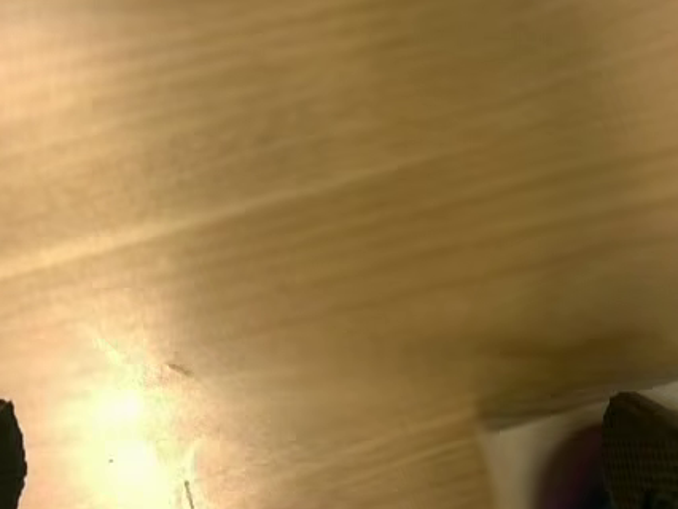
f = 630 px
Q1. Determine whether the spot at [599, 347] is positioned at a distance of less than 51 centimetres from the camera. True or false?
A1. true

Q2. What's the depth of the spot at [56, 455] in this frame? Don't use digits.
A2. twenty centimetres

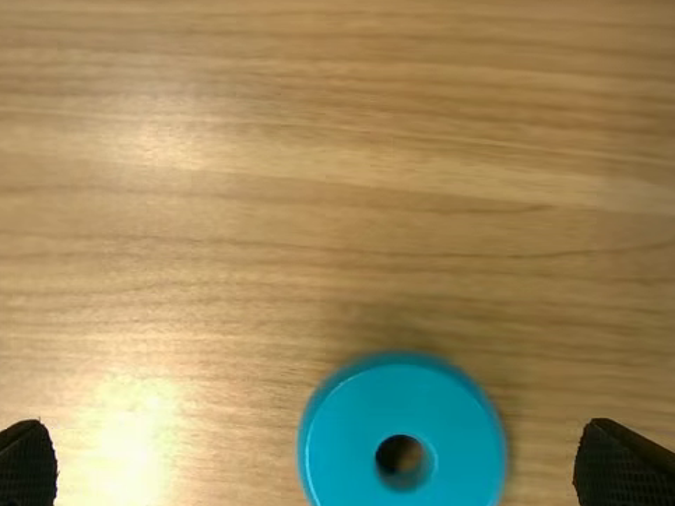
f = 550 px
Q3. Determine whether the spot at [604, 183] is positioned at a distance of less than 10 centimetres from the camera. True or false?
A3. false

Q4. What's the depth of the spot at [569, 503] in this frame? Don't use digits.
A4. seventeen centimetres

